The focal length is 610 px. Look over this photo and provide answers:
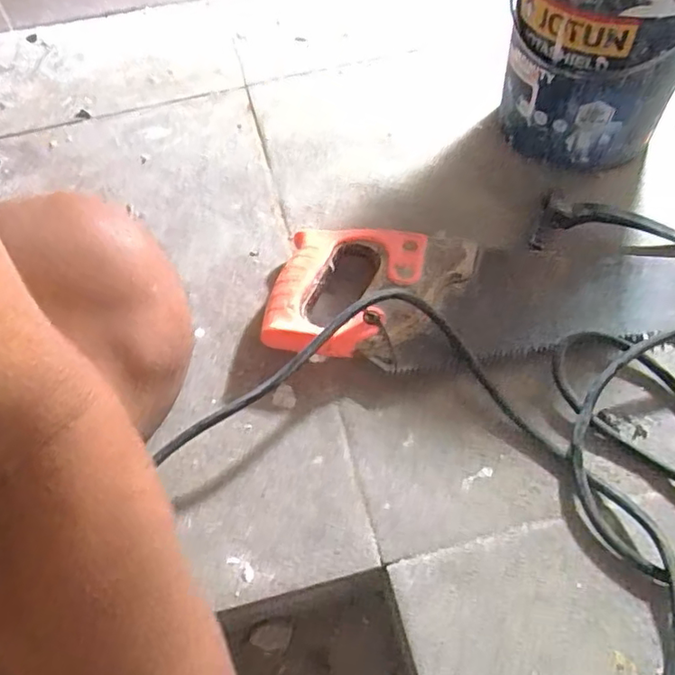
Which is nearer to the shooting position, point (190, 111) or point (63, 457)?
point (63, 457)

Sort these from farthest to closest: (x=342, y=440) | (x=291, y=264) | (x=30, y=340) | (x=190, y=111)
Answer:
1. (x=190, y=111)
2. (x=291, y=264)
3. (x=342, y=440)
4. (x=30, y=340)

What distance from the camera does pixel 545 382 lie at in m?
0.429

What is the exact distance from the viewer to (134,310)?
0.325 metres

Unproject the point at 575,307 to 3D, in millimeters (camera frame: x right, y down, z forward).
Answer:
(182, -23, 466)

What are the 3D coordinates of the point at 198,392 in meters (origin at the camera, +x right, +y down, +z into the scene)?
(-0.102, 0.040, 0.443)

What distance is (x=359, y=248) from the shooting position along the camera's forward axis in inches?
18.91

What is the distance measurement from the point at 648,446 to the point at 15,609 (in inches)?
14.69

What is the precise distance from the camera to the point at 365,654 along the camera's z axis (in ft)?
1.427

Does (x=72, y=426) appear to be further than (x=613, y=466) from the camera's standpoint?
No

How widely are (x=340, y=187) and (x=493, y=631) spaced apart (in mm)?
375

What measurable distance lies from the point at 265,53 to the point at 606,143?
1.217 feet

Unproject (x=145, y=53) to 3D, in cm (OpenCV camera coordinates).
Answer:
(-22.3, -32.9, 68.3)

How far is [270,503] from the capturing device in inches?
15.65

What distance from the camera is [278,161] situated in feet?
1.892

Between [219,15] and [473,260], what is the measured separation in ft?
1.495

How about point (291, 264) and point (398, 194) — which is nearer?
point (291, 264)

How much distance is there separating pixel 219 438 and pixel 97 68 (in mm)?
501

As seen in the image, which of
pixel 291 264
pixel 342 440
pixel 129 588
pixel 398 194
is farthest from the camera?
pixel 398 194

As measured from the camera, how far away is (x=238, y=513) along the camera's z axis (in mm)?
396

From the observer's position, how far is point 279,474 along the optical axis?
41.0 cm

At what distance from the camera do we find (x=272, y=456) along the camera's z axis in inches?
16.41

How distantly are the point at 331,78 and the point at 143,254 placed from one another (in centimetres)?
40.4
